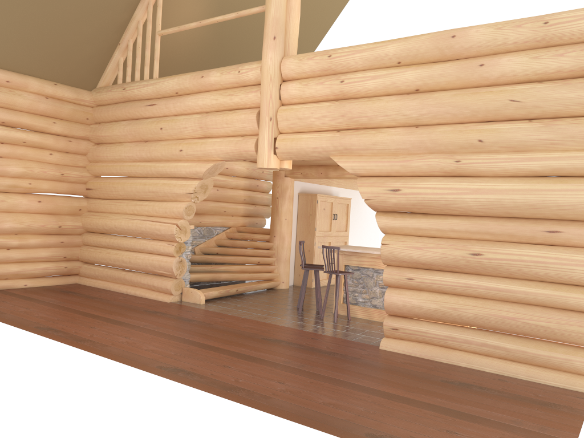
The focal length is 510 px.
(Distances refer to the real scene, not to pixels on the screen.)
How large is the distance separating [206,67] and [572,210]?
9909 millimetres

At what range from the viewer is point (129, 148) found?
35.0 feet

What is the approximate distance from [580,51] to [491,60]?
3.33ft

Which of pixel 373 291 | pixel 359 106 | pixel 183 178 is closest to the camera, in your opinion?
pixel 359 106

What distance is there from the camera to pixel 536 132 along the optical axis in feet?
20.2

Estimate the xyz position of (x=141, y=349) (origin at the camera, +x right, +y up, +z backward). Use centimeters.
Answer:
(-193, -167, -646)

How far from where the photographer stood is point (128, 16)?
1084 centimetres

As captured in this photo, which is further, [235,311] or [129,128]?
[129,128]

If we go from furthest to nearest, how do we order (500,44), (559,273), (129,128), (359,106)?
(129,128) → (359,106) → (500,44) → (559,273)

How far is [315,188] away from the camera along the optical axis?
13874 mm

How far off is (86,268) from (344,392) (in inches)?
319

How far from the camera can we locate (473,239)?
6722 millimetres

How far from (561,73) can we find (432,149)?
177 cm

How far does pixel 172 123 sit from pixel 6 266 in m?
4.48

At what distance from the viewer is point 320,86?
8.05 meters

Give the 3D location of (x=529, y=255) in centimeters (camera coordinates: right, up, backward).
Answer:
(289, -44, -616)

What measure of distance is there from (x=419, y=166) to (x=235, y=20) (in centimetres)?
775

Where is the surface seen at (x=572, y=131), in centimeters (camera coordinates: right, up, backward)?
(330, 103, -595)

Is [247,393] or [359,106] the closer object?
[247,393]

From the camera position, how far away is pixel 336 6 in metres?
14.6

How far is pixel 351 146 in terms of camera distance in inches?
301

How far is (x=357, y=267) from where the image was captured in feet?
31.0

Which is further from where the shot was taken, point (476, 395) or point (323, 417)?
point (476, 395)
